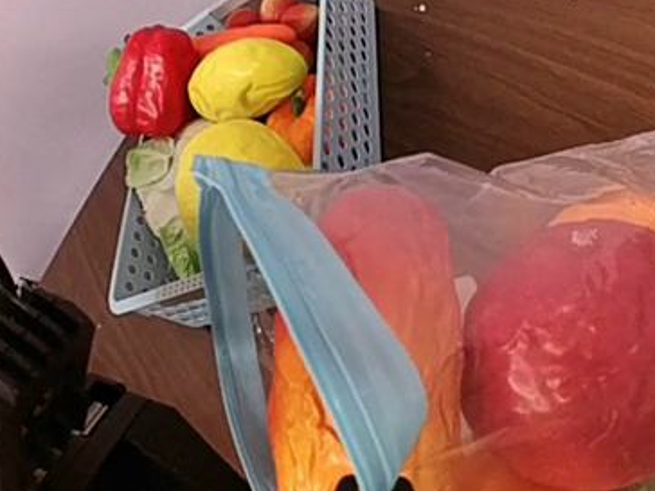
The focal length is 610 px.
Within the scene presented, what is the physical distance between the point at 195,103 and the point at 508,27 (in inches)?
9.70

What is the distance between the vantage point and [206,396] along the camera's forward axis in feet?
1.547

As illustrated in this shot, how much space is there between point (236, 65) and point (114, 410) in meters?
0.283

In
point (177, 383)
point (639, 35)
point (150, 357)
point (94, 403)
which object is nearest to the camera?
point (94, 403)

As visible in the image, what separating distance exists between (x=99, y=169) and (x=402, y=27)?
1.648ft

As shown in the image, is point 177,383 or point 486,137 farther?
point 177,383

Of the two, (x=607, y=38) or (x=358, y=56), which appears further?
(x=358, y=56)

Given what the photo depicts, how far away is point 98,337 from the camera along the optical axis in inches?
24.23

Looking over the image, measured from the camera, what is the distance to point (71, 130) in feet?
2.497

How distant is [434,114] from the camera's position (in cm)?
42.7

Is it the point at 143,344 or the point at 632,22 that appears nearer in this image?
the point at 632,22

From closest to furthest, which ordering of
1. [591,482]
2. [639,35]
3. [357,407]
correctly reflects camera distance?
[357,407] < [591,482] < [639,35]

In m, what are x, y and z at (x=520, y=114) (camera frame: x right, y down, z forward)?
(0.125, -0.084, 0.376)

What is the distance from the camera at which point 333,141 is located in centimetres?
38.3

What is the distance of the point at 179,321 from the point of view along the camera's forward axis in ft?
1.612

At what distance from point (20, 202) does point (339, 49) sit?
543mm

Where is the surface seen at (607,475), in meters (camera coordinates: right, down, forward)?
(0.081, 0.070, 0.160)

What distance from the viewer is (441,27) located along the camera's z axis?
17.84 inches

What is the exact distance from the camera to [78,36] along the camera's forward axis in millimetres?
713

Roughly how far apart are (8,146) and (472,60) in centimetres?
60.3

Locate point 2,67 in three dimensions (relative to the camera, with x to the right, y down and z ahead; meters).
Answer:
(-0.414, -0.213, 0.673)

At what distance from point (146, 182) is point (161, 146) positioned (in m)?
0.032

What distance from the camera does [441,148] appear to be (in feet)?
1.348
